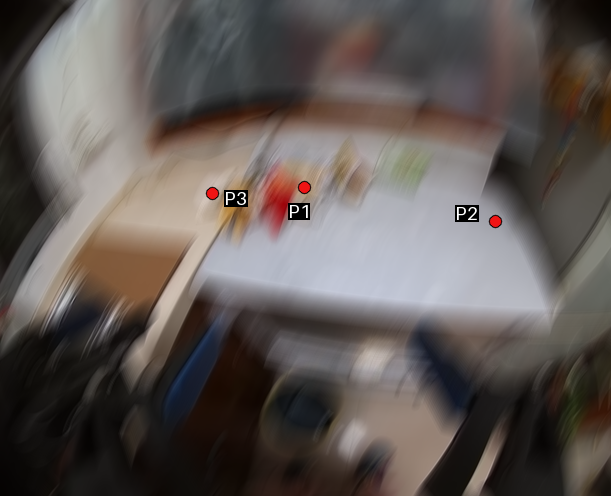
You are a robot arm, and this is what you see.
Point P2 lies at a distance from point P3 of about 622 mm.
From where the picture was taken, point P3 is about 468 mm away.
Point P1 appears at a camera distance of 414 mm.
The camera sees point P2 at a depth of 400 mm.
